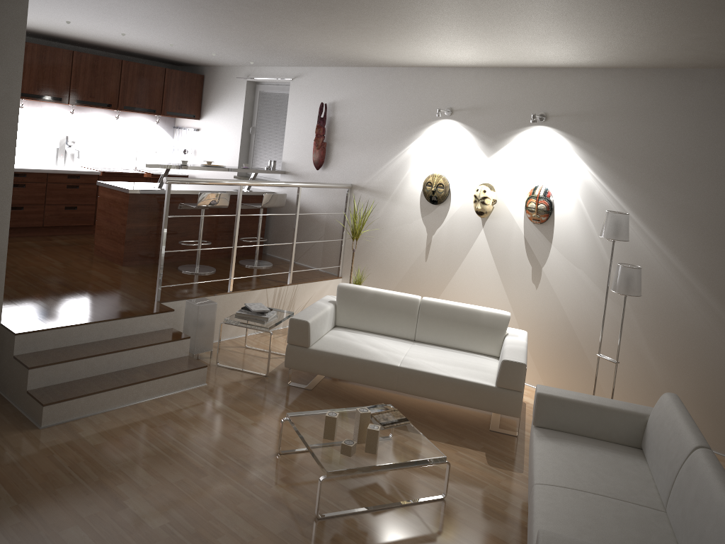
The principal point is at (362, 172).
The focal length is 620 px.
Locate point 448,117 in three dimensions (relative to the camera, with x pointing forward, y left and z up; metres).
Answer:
(6.11, -0.85, 0.55)

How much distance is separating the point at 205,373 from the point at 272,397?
54cm

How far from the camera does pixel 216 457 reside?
3.70m

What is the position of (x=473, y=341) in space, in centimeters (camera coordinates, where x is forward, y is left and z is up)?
(496, -89, -135)

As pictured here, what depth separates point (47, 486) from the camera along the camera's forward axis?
3.23 m

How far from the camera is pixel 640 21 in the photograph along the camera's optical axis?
3459 millimetres

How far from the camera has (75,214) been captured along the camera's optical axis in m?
7.58

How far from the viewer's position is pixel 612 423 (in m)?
3.62

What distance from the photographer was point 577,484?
10.1 feet

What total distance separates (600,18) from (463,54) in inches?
71.4

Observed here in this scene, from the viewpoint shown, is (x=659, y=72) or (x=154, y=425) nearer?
(x=154, y=425)

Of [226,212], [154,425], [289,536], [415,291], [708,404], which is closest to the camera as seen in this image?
[289,536]

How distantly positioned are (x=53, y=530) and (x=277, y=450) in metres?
1.33

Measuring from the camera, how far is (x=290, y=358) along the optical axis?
473 centimetres

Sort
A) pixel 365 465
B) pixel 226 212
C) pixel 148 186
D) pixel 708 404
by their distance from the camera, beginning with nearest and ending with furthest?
pixel 365 465 < pixel 708 404 < pixel 148 186 < pixel 226 212

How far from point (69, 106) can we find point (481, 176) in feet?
17.8

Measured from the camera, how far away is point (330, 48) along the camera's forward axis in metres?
5.75

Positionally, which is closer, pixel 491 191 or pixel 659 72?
pixel 659 72

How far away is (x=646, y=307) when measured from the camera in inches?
191

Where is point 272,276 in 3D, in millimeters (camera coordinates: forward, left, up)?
(6587, 952, -1103)

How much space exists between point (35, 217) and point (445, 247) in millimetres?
4776

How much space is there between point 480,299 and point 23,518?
397 centimetres

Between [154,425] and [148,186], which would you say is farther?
[148,186]
